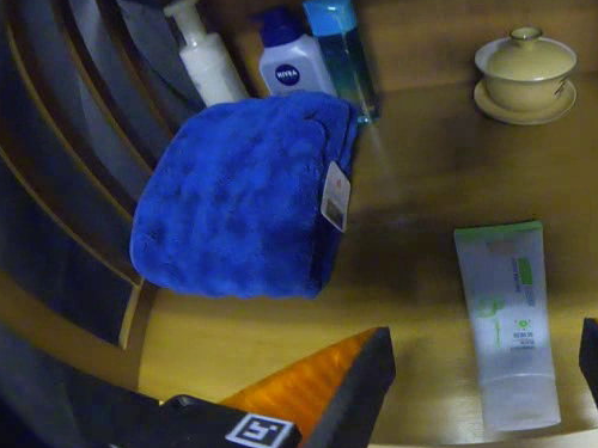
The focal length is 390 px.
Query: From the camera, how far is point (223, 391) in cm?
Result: That's 27.1 cm.
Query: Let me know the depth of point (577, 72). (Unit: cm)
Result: The camera is 31.5 cm from point (577, 72).
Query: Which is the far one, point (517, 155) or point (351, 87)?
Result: Farther: point (351, 87)
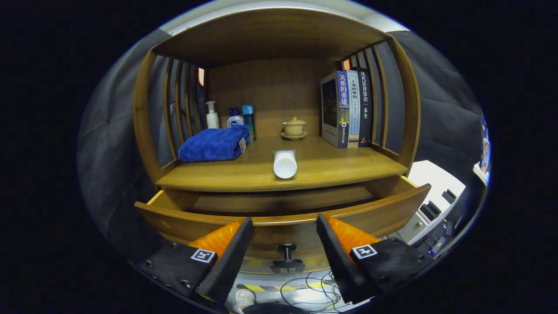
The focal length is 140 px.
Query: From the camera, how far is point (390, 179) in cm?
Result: That's 27.9 cm.
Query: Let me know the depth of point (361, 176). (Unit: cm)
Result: The camera is 24.2 cm from point (361, 176).
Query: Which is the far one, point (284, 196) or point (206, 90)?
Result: Farther: point (206, 90)
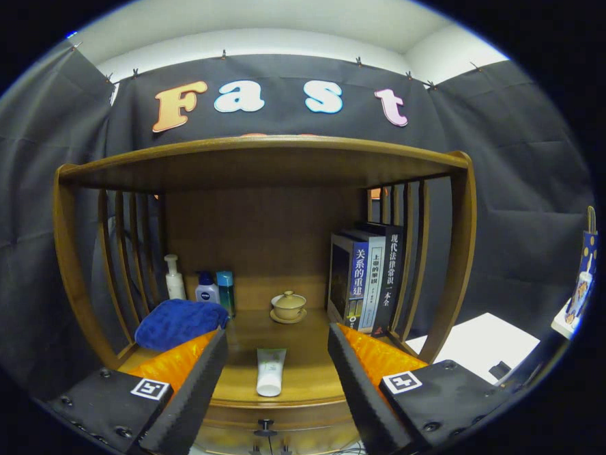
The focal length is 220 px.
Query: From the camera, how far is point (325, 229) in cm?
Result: That's 62.4 cm.
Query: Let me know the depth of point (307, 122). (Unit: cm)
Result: The camera is 96.2 cm from point (307, 122).
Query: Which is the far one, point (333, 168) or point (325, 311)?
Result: Farther: point (325, 311)
